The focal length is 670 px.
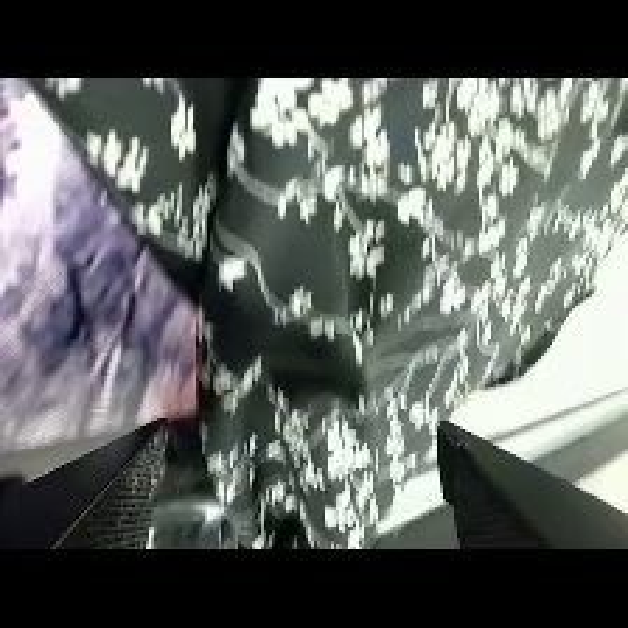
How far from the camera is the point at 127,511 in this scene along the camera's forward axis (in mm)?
112

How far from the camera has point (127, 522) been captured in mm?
106
